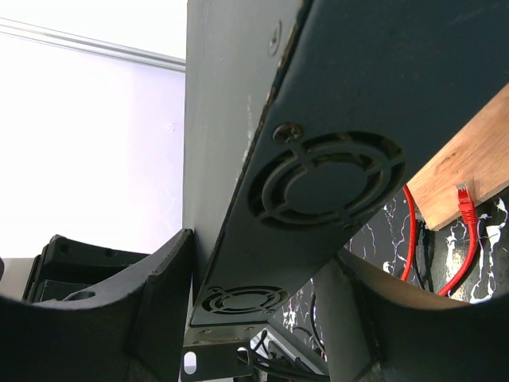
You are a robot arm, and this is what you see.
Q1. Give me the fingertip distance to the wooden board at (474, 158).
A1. 0.297 meters

